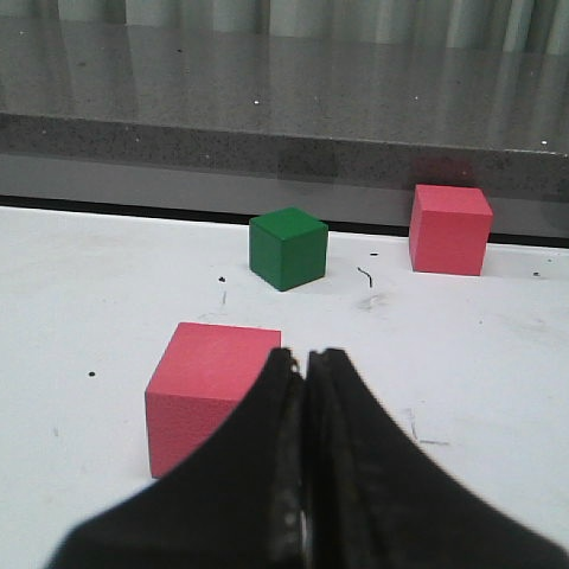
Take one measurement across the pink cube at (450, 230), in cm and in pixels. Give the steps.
Real size: about 8.1 cm
Edges: (447, 273), (454, 186)
Size in pixels = sqrt((454 - 447)^2 + (273 - 186)^2) = 87 px
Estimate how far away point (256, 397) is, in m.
0.100
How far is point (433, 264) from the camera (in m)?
0.512
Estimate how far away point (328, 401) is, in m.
0.099
